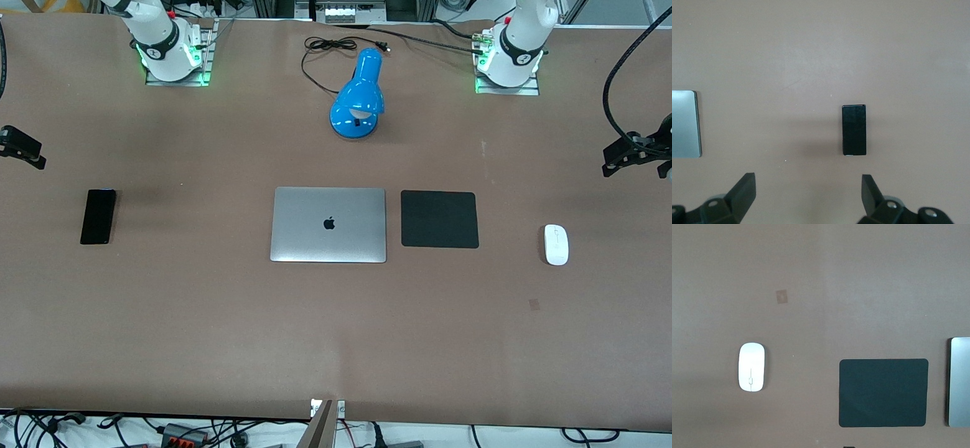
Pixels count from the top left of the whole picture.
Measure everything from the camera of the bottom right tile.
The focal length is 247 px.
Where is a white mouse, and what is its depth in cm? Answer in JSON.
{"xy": [751, 367], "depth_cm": 56.3}
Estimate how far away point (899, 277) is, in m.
0.554
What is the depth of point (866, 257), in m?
0.550
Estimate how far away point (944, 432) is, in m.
0.585
